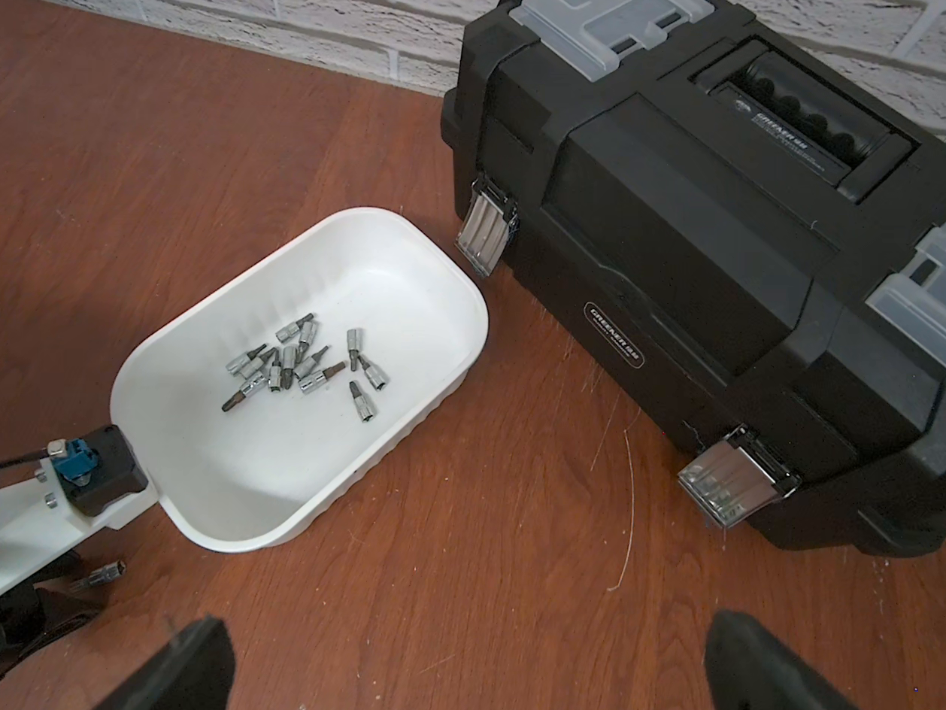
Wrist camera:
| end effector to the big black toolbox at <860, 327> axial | 168 mm |
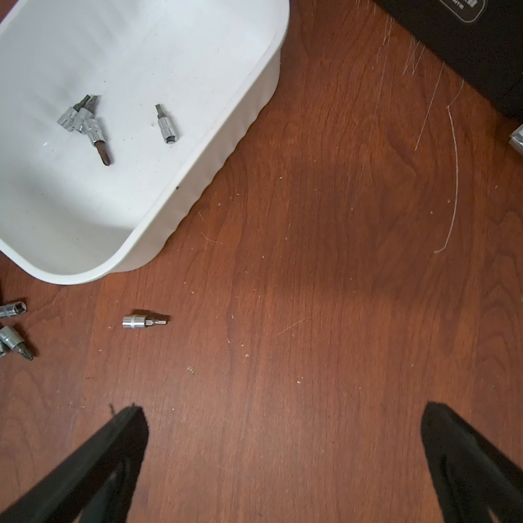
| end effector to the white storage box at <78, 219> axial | 168 mm |
